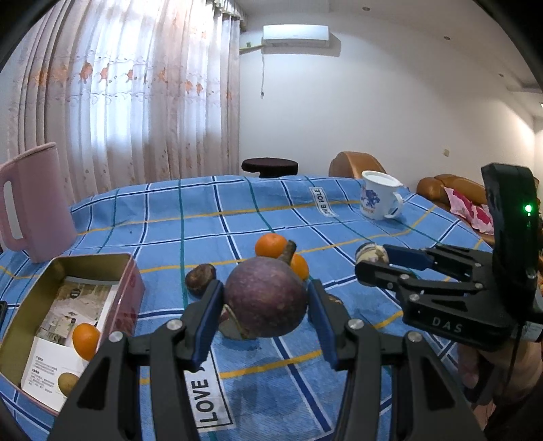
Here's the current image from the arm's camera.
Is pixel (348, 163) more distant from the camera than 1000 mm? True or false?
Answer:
True.
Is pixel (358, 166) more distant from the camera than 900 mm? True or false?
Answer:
True.
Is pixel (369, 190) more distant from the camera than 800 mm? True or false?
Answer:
False.
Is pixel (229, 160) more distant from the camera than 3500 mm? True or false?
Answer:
False.
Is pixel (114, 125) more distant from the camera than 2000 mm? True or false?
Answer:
False.
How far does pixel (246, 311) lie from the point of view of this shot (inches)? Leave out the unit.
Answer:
3.9
